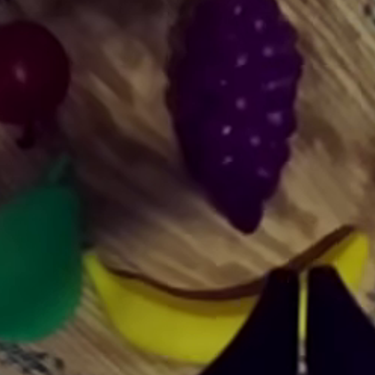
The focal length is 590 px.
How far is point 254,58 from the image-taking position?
9.94 inches

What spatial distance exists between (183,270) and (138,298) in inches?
1.44

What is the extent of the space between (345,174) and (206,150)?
9.6cm

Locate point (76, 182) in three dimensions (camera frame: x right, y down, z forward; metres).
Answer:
(-0.061, -0.003, 0.316)

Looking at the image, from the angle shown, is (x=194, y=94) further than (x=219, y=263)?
No

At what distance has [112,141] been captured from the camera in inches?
12.35

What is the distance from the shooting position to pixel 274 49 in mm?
252

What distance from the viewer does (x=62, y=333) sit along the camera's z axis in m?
0.32

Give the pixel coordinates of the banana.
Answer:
(160, 319)

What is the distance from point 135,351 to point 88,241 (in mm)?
69

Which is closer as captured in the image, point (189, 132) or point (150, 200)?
point (189, 132)

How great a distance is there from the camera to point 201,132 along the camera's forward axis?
268mm

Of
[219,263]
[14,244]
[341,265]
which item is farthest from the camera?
[219,263]

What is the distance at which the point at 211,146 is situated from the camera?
26.8 centimetres

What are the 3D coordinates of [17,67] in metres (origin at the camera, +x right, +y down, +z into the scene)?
(-0.080, -0.054, 0.260)

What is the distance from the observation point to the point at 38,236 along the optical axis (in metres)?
0.27

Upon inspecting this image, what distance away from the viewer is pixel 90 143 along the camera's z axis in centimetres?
31.3

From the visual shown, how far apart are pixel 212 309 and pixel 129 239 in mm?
60
